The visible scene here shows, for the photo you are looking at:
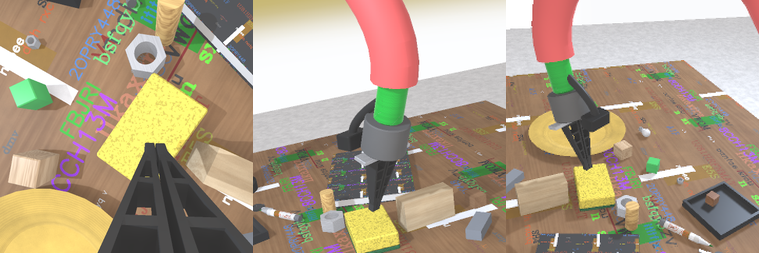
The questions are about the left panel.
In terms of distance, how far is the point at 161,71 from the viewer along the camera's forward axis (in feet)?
0.490

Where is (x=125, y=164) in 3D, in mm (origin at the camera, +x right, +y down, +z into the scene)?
(0, 38, 128)

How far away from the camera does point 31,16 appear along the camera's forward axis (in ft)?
0.591

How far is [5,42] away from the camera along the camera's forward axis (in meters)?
0.186

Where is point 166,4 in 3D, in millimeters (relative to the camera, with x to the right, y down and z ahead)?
(34, -101, 101)

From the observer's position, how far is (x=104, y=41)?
162 mm

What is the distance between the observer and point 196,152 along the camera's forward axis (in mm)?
128

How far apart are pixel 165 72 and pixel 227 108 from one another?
8.6 centimetres

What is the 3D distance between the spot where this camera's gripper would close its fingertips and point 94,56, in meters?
0.138

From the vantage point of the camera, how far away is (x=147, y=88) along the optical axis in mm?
124

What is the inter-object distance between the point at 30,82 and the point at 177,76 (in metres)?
0.165

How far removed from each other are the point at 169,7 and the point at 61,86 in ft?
0.475

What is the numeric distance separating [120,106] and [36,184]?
0.122 m

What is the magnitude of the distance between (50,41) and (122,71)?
0.324 ft

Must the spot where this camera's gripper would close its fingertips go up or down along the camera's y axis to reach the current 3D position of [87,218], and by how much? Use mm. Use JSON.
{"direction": "down", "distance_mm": 89}

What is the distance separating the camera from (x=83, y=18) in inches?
6.59

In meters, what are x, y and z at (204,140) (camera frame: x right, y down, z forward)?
(0.095, 0.018, 0.140)

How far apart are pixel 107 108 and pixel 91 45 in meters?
0.081

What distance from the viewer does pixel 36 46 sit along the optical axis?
17.4cm

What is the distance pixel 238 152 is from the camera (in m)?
0.132
